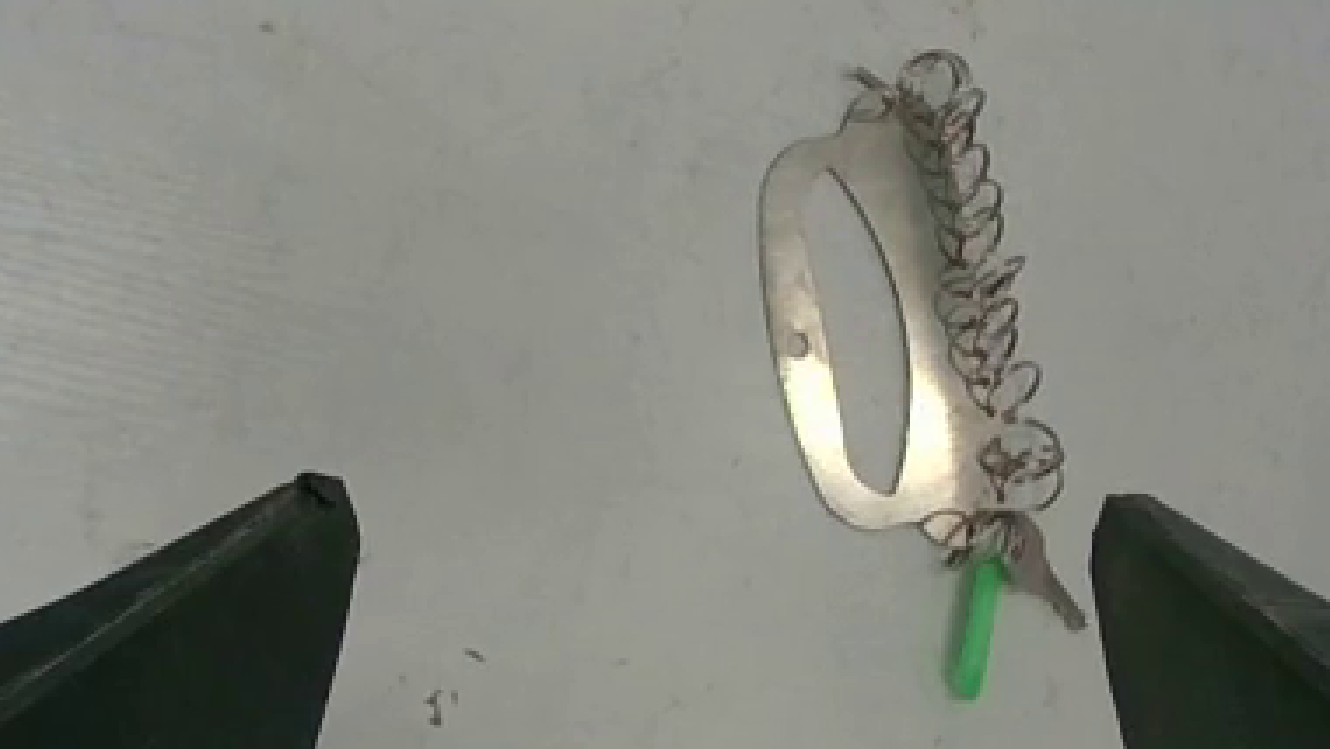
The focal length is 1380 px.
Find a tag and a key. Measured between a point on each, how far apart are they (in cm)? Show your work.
Tag: at (971, 635), depth ≈ 44.2 cm
Key: at (1044, 582), depth ≈ 46.8 cm
Offset across the image ≈ 3.2 cm
Depth offset = 46.8 − 44.2 = 2.6 cm
Total distance = √(offset across the image² + depth offset²) = √(3.2² + 2.6²) = 4.1 cm
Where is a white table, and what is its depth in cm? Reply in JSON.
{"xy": [176, 29], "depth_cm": 32.4}
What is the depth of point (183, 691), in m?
0.109
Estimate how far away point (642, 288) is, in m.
0.390
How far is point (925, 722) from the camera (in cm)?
43.7
